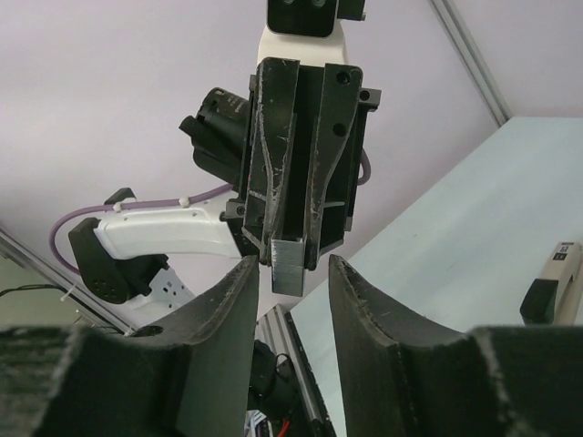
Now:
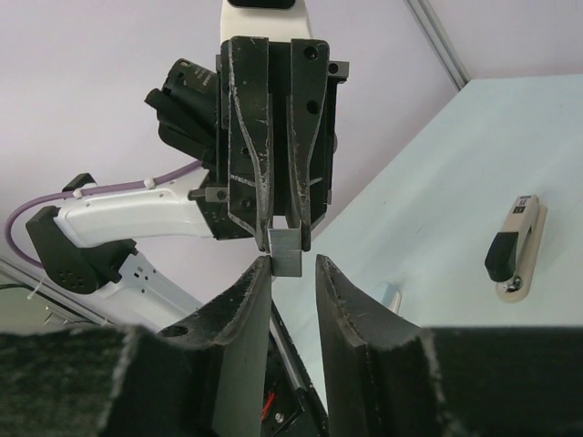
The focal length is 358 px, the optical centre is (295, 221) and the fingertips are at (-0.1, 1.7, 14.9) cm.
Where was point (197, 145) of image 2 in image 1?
[227, 168]
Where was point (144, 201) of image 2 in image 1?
[178, 219]
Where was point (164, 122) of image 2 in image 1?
[198, 147]
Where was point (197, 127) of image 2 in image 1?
[227, 151]
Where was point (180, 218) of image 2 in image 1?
[211, 237]
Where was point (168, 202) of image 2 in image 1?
[200, 221]
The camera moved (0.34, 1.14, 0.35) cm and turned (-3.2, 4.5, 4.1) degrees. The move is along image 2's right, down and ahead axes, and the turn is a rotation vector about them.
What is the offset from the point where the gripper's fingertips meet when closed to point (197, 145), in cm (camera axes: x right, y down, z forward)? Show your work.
Match in image 1: (227, 168)
Lens distortion: small
With the camera's turn undone = (227, 168) rotated by (3.2, -4.5, -4.1) degrees = (192, 152)
Disparity in y = 152 − 145 = 7 px, too small to triangulate
Estimated depth ≈ 30.7 cm
Right of the camera = (x − centre x) × depth / focal length = (197 − 295) × 30.7 / 358 = -8.4 cm
Down from the camera = (y − centre y) × depth / focal length = (145 − 221) × 30.7 / 358 = -6.5 cm
Offset = (right, down, depth) − fingertips = (-8.4, -6.5, 30.7) − (-0.1, 1.7, 14.9) = (-8.3, -8.2, 15.8) cm
Between the fingers? no
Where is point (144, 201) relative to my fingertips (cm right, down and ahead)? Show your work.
Match in image 1: (178, 219)
Lens distortion: small
With the camera's turn undone = (178, 219) rotated by (3.2, -4.5, -4.1) degrees = (145, 208)
Disparity in y = 208 − 201 = 7 px, too small to triangulate
Estimated depth ≈ 35.7 cm
Right of the camera = (x − centre x) × depth / focal length = (144 − 295) × 35.7 / 358 = -15.1 cm
Down from the camera = (y − centre y) × depth / focal length = (201 − 221) × 35.7 / 358 = -2.0 cm
Offset = (right, down, depth) − fingertips = (-15.1, -2.0, 35.7) − (-0.1, 1.7, 14.9) = (-15.0, -3.7, 20.8) cm
Between the fingers? no
